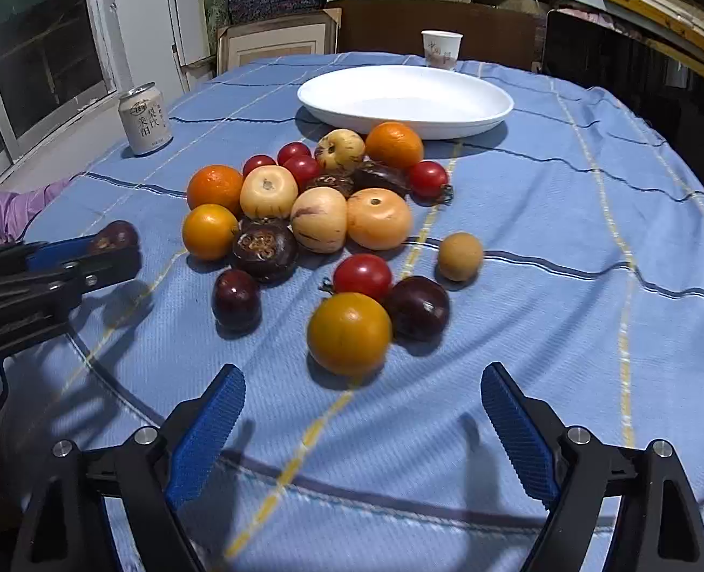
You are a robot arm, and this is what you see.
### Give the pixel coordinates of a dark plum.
(419, 306)

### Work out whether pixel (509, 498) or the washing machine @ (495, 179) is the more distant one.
Not found.

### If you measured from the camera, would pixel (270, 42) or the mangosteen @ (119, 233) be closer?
The mangosteen @ (119, 233).

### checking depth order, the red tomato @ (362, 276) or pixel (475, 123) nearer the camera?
The red tomato @ (362, 276).

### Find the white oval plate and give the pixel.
(405, 98)

